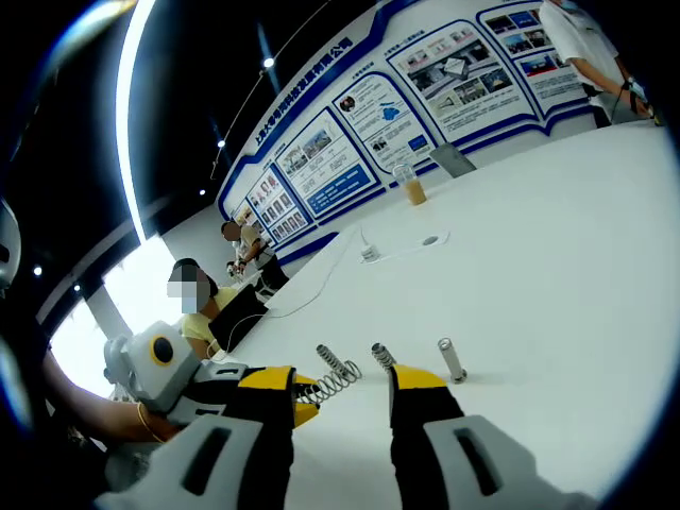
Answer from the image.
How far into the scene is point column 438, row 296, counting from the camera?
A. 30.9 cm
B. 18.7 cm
A
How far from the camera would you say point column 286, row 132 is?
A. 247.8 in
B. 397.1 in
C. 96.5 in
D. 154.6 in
C
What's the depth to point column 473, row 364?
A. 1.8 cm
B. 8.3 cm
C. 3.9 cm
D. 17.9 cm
D
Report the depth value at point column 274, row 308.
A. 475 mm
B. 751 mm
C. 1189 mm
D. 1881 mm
B
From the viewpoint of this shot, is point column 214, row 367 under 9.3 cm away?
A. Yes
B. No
B
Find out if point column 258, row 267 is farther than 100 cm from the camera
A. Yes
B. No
A
